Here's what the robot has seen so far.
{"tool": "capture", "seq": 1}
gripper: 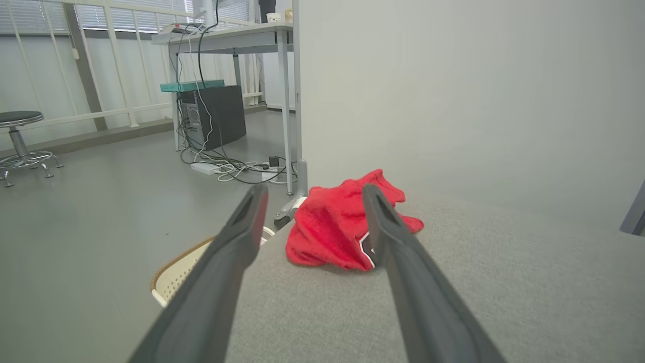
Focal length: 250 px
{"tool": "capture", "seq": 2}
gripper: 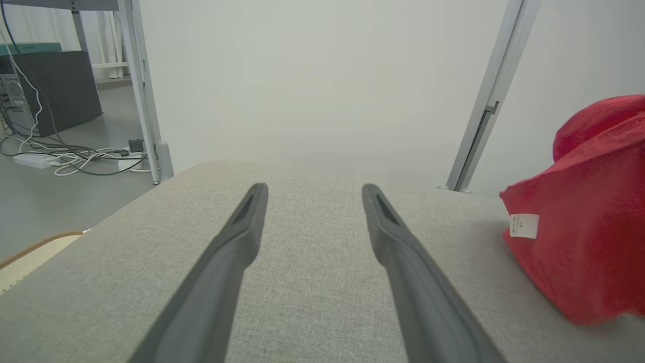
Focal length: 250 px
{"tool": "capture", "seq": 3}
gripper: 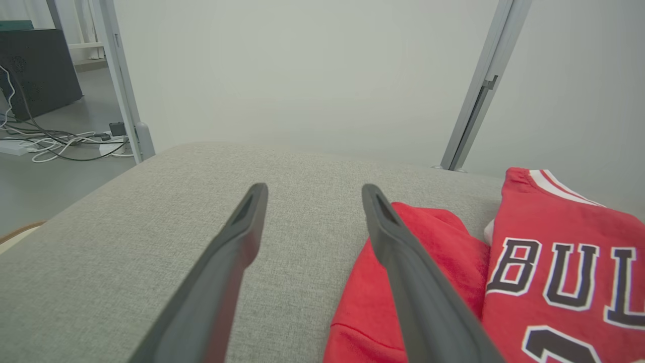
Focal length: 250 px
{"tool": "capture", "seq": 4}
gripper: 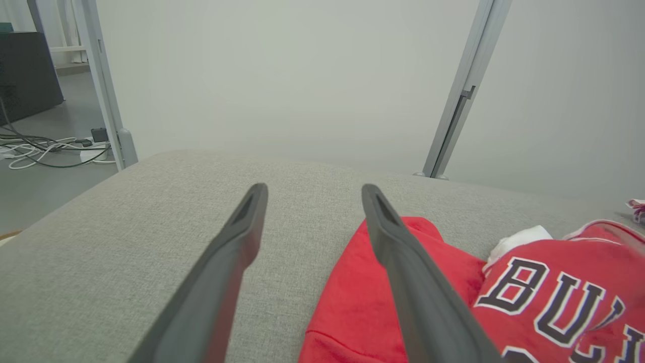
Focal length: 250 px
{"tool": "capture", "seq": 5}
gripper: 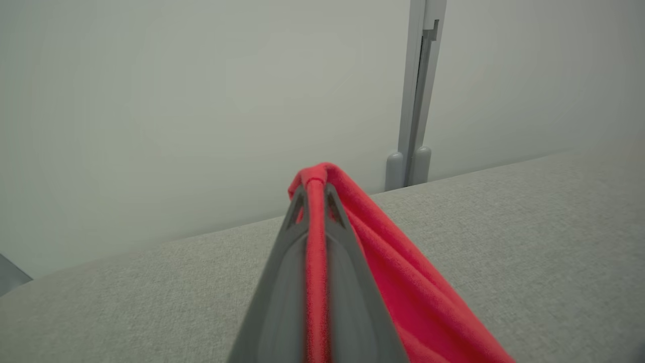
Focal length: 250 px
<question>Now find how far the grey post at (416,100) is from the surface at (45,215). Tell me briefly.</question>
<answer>815 mm or so.</answer>
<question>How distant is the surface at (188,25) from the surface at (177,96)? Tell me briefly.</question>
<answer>Looks like 112 mm.</answer>
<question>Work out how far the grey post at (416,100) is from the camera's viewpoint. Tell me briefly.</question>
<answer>Close to 525 mm.</answer>
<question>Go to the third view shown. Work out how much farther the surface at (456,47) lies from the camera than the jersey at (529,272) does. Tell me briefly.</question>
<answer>393 mm, approximately.</answer>
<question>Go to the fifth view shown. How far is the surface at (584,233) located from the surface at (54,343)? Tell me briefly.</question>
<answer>approx 450 mm</answer>
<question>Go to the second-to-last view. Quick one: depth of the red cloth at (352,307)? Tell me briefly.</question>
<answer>Around 184 mm.</answer>
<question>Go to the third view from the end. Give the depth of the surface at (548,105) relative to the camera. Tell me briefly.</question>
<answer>About 597 mm from the camera.</answer>
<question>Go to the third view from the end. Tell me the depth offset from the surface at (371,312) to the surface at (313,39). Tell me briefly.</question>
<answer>Around 436 mm deeper.</answer>
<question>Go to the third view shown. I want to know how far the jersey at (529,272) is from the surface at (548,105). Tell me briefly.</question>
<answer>Roughly 643 mm.</answer>
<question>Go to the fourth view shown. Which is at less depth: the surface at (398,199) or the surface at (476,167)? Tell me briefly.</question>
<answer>The surface at (398,199) is nearer the lens.</answer>
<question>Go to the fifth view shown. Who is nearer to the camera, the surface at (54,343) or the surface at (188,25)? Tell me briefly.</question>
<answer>It looks like the surface at (54,343) is nearer.</answer>
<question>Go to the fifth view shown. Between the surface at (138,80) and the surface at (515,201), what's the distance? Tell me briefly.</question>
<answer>540 mm</answer>
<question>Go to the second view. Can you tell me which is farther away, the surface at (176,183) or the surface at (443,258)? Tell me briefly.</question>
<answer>Probably the surface at (176,183).</answer>
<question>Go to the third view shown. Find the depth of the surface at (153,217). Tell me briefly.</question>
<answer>It's roughly 267 mm from the lens.</answer>
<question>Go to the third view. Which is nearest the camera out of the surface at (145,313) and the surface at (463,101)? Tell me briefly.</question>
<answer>The surface at (145,313) is closer to the camera.</answer>
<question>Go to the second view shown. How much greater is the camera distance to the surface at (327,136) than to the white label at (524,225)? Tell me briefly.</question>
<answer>Something like 491 mm.</answer>
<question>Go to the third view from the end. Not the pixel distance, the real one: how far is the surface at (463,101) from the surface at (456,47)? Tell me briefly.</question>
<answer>The distance is about 134 mm.</answer>
